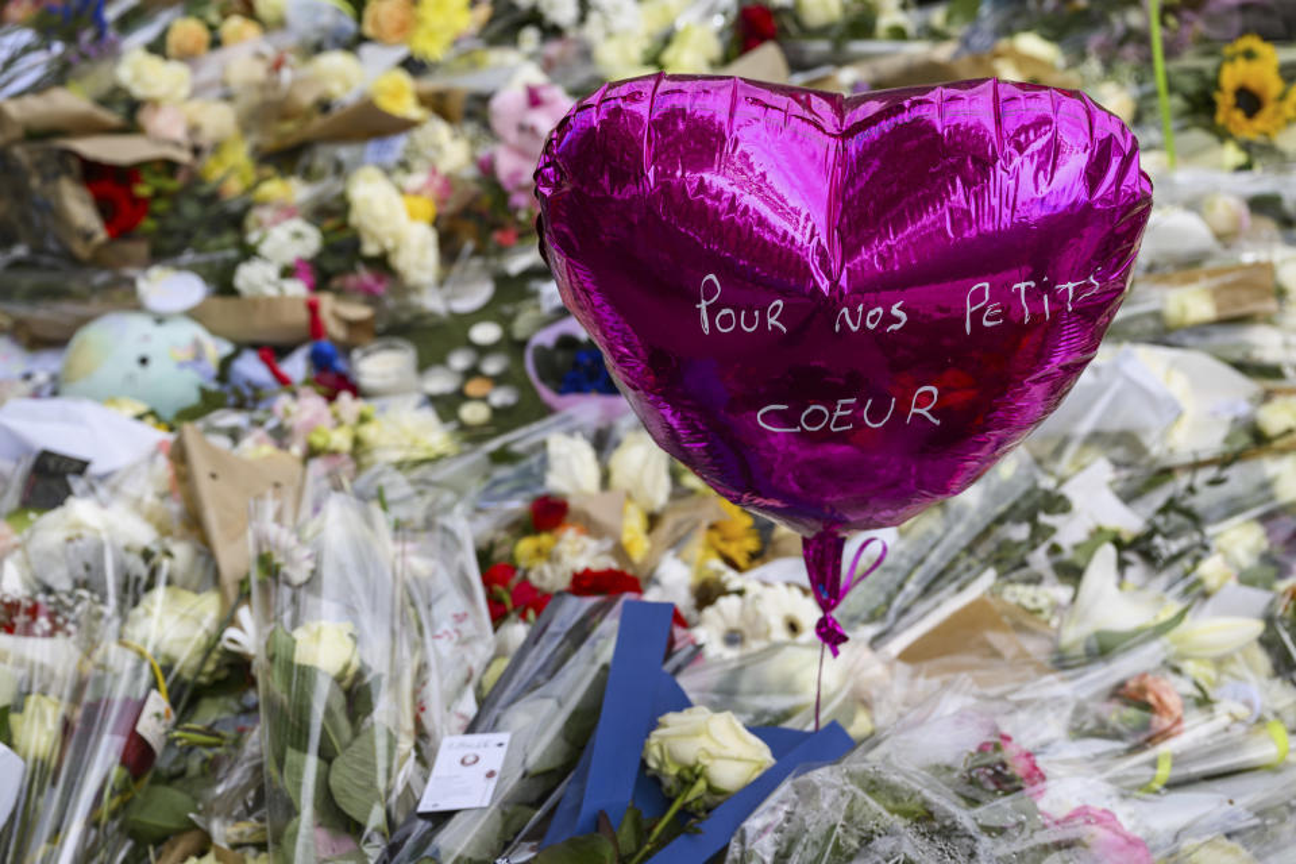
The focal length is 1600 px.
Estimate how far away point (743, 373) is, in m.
0.988
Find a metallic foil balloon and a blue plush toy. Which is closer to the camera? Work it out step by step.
Metallic foil balloon: pixel (839, 276), depth ≈ 95.5 cm
Blue plush toy: pixel (142, 361), depth ≈ 181.5 cm
Depths: 95.5 < 181.5
Closer to the camera: metallic foil balloon
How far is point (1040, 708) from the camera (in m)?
1.229
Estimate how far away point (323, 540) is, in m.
1.282
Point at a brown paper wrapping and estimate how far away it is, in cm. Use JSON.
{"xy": [284, 320], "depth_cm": 195.6}
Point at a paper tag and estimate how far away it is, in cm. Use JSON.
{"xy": [465, 772], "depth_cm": 110.8}
